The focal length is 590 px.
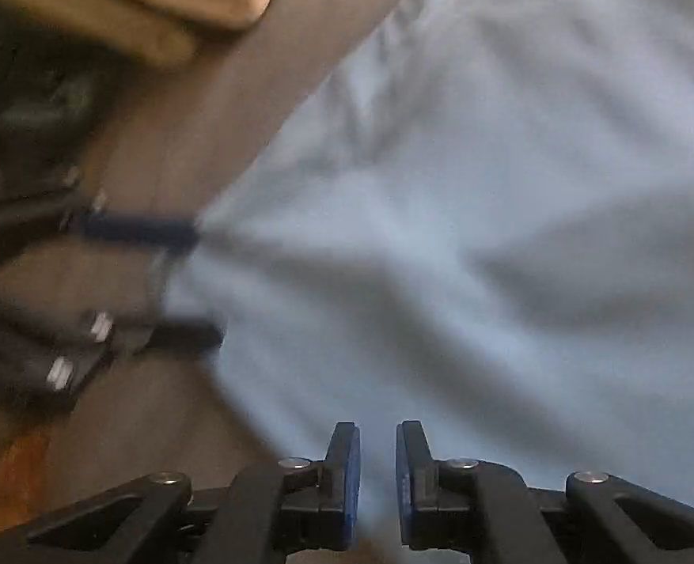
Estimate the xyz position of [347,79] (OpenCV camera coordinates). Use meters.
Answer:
(-0.001, -0.103, 0.289)

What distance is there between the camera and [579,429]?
0.522 feet

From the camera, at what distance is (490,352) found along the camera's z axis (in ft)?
0.595

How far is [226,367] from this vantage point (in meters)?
0.235

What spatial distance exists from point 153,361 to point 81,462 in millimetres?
67

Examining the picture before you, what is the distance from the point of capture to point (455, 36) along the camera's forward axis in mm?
265

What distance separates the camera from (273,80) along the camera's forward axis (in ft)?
1.089

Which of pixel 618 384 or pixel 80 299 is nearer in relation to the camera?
pixel 618 384

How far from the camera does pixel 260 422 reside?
0.707ft

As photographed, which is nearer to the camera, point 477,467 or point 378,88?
point 477,467

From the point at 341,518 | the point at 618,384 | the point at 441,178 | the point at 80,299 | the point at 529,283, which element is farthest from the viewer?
the point at 80,299

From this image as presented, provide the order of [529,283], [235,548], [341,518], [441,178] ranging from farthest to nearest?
[441,178], [529,283], [341,518], [235,548]

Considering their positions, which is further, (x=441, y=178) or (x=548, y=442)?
(x=441, y=178)

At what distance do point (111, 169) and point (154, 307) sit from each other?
0.147 meters

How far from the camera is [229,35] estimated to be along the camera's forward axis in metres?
0.392

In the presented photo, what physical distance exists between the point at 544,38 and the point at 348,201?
0.115m

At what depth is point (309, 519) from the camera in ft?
0.292

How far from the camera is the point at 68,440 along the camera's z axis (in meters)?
0.282

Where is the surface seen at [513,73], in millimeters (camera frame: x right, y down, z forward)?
(71, -91, 237)

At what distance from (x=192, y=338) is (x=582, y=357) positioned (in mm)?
144

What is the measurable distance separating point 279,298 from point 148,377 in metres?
0.080

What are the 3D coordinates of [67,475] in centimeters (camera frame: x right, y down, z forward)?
(-14.6, 9.8, 27.1)
